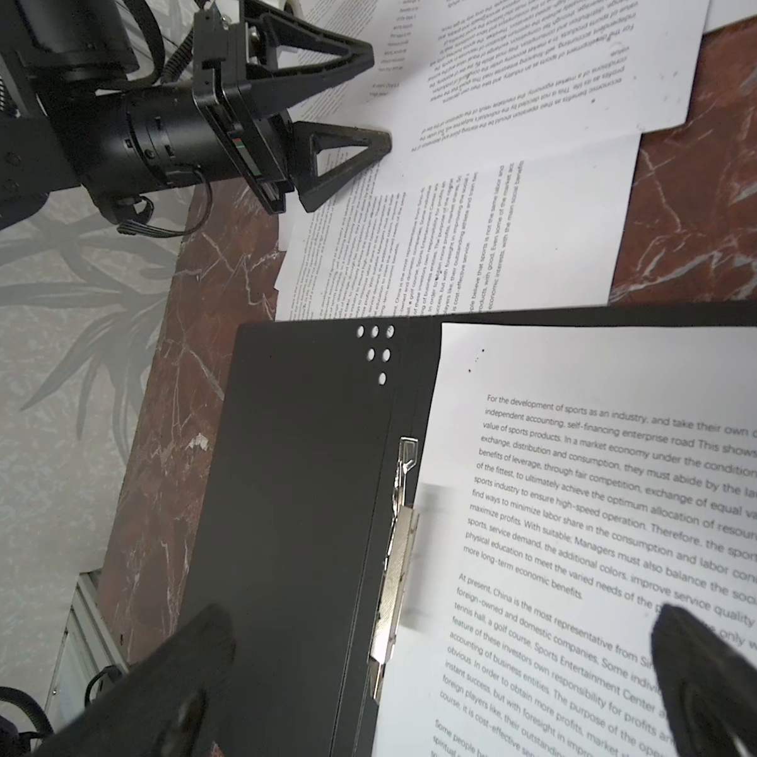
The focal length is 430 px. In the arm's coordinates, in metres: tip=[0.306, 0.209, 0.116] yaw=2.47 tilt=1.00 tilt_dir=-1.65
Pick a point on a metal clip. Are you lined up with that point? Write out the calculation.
Metal clip: at (405, 522)
Spot straight below the gripper: (602, 580)
Gap right in the picture ≈ -0.104 m
Gap up in the picture ≈ 0.022 m
Picture right, in the arm's axes = (cos(yaw), sin(yaw)) = (cos(2.47), sin(2.47)) = (-0.783, 0.622)
Picture up, in the arm's axes = (-sin(yaw), cos(yaw)) = (-0.622, -0.783)
Move = gap right × picture right + gap up × picture up = -0.104 × (-0.783, 0.622) + 0.022 × (-0.622, -0.783) = (0.068, -0.082) m
Goal = tip + move = (0.306, 0.209) + (0.068, -0.082) = (0.374, 0.127) m
Length of the move = √(0.068² + (-0.082)²) = 0.107 m
Lined up (within 0.02 m)? 0.107 ≥ 0.02, so no
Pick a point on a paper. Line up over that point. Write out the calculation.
Paper: at (506, 238)
Spot straight below the gripper: (602, 580)
Gap right in the picture ≈ -0.032 m
Gap up in the picture ≈ 0.160 m
Picture right, in the arm's axes = (cos(yaw), sin(yaw)) = (cos(2.47), sin(2.47)) = (-0.783, 0.622)
Picture up, in the arm's axes = (-sin(yaw), cos(yaw)) = (-0.622, -0.783)
Move = gap right × picture right + gap up × picture up = -0.032 × (-0.783, 0.622) + 0.160 × (-0.622, -0.783) = (-0.074, -0.145) m
Goal = tip + move = (0.306, 0.209) + (-0.074, -0.145) = (0.232, 0.064) m
Length of the move = √((-0.074)² + (-0.145)²) = 0.163 m
Lined up to begin with (within 0.02 m)? 0.163 ≥ 0.02, so no
